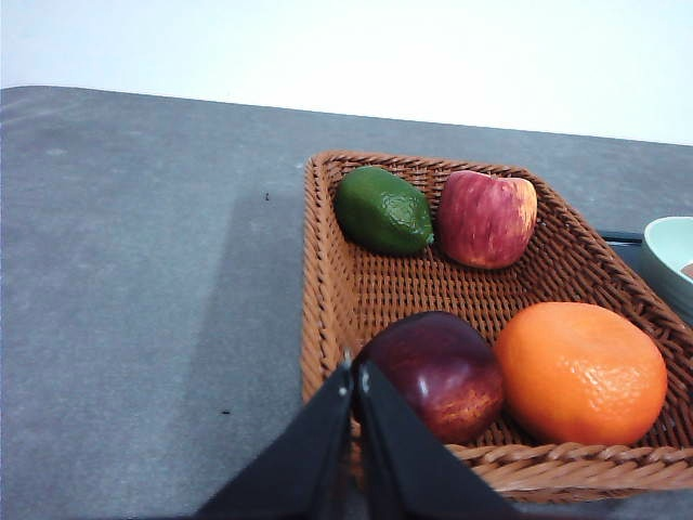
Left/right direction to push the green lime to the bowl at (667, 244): right.
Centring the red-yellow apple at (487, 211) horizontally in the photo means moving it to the left.
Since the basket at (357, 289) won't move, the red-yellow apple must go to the left in the image to meet it.
